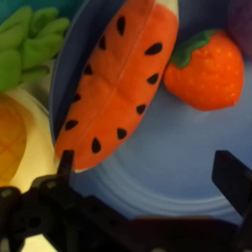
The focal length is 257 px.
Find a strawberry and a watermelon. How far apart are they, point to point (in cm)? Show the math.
Strawberry: pixel (206, 73), depth ≈ 17.1 cm
Watermelon: pixel (120, 80), depth ≈ 17.0 cm
Difference across the image ≈ 5.8 cm
Depth difference = 17.1 - 17.0 = 0.1 cm
Total distance = √(difference across the image² + depth difference²) = √(5.8² + 0.1²) = 5.8 cm
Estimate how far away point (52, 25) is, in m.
0.171
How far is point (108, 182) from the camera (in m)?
0.240
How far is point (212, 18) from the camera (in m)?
0.202
